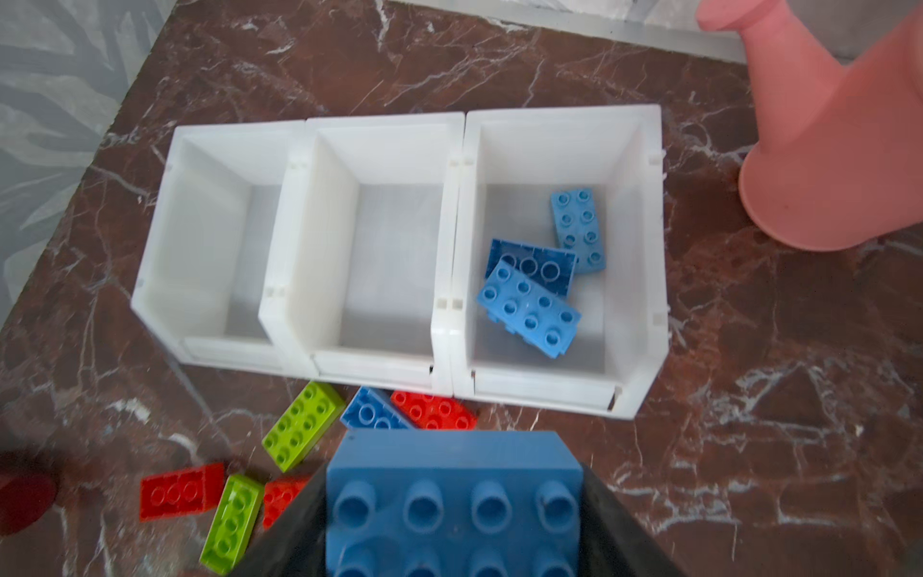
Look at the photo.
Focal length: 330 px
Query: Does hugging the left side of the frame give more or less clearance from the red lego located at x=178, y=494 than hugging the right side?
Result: less
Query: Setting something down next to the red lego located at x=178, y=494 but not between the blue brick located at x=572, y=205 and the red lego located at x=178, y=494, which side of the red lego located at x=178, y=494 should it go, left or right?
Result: left
